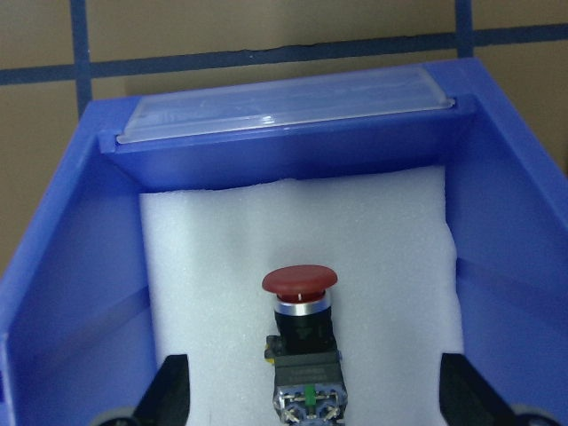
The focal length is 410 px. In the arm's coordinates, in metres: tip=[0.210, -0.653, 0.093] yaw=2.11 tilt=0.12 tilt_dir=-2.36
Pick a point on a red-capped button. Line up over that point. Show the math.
Red-capped button: pixel (300, 283)
Going straight down, the gripper lands at: (314, 331)
Error right in the image ≈ -0.006 m
Error up in the image ≈ 0.025 m
Image right, in the arm's axes = (cos(yaw), sin(yaw)) = (cos(2.11), sin(2.11)) = (-0.513, 0.858)
Image up, in the arm's axes = (-sin(yaw), cos(yaw)) = (-0.858, -0.513)
Move = error right × image right + error up × image up = -0.006 × (-0.513, 0.858) + 0.025 × (-0.858, -0.513) = (-0.018, -0.018) m
Goal = tip + move = (0.210, -0.653) + (-0.018, -0.018) = (0.192, -0.671) m
Distance to move = √((-0.018)² + (-0.018)²) = 0.025 m
Lined up before moving (within 0.02 m)? 0.025 ≥ 0.02, so no
